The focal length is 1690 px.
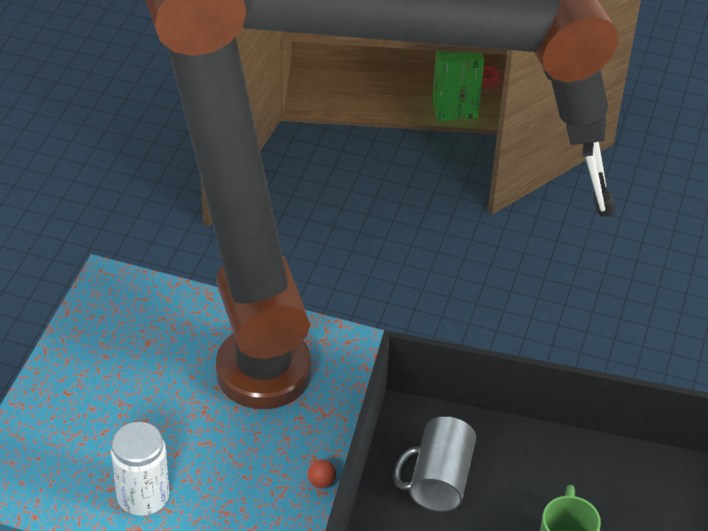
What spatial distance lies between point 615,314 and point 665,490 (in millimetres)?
1096

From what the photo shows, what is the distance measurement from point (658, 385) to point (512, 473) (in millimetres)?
237

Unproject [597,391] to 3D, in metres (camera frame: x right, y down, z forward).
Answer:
(0.340, 0.176, 2.354)

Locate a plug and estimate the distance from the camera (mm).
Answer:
(607, 203), 2405 mm

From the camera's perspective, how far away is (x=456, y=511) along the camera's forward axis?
2.312 meters

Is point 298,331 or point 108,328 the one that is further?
point 108,328

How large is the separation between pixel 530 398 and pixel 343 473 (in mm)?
336

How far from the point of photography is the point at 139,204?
3.594 metres

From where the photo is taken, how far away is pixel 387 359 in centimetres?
239.7

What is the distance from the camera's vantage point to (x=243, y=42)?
3414 millimetres

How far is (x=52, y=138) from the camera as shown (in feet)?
12.234

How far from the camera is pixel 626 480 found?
2.357 meters

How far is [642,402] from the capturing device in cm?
234.8

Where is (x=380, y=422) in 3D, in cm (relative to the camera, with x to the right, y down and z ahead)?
(3.9, 22.5, 241.4)

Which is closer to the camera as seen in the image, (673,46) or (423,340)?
(423,340)

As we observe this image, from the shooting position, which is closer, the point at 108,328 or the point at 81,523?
the point at 81,523

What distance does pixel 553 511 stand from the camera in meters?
2.253

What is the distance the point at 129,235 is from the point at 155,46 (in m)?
0.622
